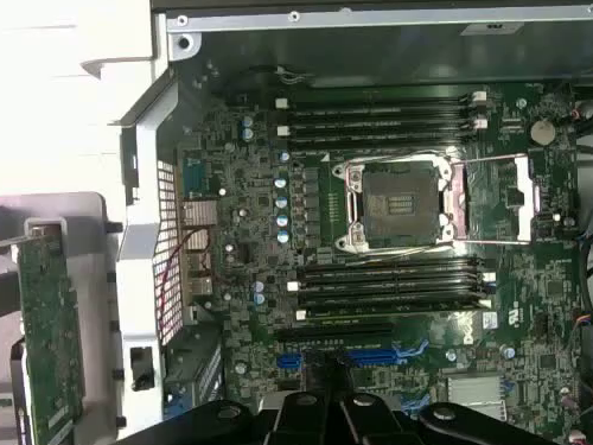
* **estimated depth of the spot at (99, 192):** 373 millimetres
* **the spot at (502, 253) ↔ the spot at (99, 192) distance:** 322 millimetres
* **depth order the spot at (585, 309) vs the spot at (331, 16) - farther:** the spot at (585, 309)
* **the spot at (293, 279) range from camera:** 347 millimetres
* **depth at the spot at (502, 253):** 362 millimetres
